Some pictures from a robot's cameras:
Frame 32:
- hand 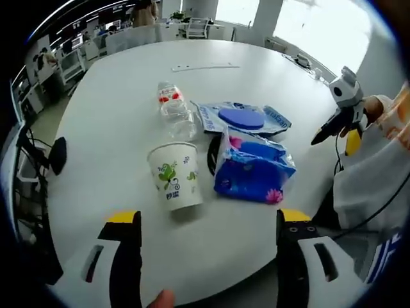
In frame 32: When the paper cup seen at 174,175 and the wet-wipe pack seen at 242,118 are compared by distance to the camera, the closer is the paper cup.
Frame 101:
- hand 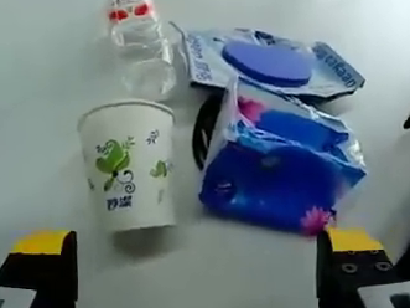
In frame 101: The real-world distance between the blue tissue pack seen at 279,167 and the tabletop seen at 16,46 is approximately 322 mm.
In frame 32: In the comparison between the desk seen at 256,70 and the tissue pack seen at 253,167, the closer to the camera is the tissue pack.
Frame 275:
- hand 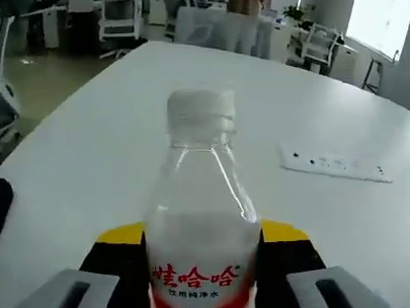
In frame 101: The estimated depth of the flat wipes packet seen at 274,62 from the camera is 260 mm.
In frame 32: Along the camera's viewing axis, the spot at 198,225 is 178 mm out.
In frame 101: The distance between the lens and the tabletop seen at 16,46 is 240 mm.
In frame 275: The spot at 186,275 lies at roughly 82 mm from the camera.
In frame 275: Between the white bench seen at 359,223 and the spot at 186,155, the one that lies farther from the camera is the white bench seen at 359,223.
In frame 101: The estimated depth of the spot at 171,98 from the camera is 249 mm.
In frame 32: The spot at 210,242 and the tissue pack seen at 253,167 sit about 128 mm from each other.
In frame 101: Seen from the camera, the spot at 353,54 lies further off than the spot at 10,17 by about 90 mm.
